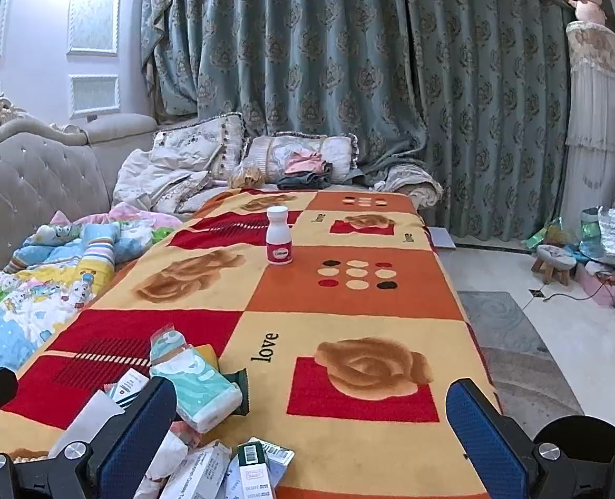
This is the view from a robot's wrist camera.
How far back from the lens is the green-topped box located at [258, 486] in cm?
approx. 18.3 centimetres
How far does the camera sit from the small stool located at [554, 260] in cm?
approx. 144.5 centimetres
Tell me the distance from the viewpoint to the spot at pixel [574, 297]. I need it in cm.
approx. 133.1 centimetres
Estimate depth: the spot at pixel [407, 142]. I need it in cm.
approx. 185.7 centimetres
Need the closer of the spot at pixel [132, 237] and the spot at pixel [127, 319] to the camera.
the spot at pixel [127, 319]
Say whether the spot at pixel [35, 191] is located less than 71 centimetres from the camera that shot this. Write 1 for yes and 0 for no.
0
